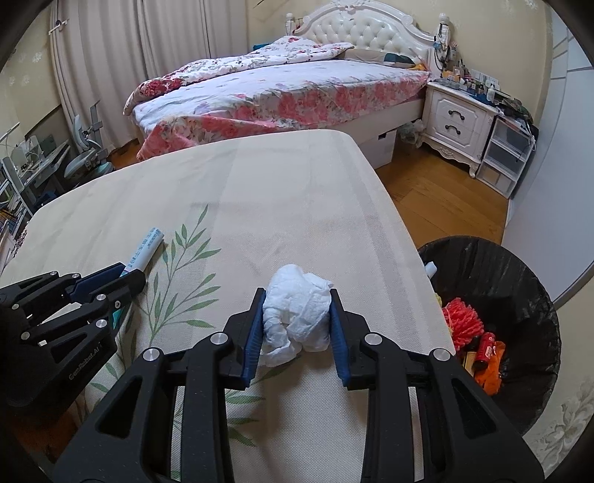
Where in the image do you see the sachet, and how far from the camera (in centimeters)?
(147,247), 15.4 centimeters

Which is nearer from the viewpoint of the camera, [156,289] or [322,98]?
[156,289]

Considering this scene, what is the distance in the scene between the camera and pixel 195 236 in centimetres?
17.3

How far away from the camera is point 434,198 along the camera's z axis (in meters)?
1.127

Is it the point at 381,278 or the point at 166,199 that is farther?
the point at 166,199

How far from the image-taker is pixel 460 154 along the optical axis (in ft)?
4.068

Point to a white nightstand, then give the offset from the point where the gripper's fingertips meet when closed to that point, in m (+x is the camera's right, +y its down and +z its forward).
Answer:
[457, 115], offset (1.067, -0.869, 0.960)

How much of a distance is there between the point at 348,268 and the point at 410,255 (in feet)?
0.154

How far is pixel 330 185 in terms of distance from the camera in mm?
202

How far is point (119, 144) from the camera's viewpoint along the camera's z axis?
190.4 cm

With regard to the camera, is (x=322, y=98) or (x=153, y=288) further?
(x=322, y=98)

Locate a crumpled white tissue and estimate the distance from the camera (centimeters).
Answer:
(297, 312), 10.0 centimeters

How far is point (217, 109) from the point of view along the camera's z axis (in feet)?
1.668

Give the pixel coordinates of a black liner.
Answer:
(512, 268)

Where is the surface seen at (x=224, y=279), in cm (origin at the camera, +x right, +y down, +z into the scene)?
(-4.9, 2.6, 14.6)

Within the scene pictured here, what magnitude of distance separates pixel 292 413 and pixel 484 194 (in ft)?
5.527

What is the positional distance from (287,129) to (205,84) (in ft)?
1.819

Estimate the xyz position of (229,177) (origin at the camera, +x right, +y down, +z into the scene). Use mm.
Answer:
(-72, -66, 225)

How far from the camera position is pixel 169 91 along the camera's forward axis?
34.84 inches

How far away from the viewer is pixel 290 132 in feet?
0.932

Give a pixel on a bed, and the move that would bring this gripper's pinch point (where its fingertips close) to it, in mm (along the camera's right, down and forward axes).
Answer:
(282, 86), offset (-51, -535, 492)

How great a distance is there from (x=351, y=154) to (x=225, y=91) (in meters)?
0.579
